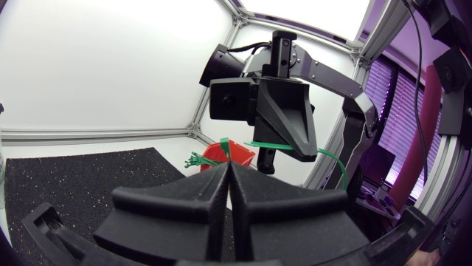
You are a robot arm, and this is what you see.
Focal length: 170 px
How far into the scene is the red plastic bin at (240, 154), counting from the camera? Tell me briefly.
Somewhere near 75.0 cm.
